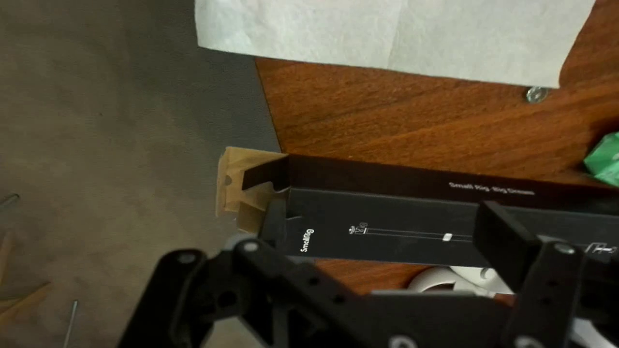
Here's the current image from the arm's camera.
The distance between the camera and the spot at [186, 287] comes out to 9 centimeters.
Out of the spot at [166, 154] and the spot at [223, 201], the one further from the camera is the spot at [166, 154].
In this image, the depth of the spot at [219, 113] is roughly 112 centimeters.
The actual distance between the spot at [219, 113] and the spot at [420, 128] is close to 87 centimeters.
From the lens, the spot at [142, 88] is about 105 centimeters away.
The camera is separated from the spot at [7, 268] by 131 centimeters.
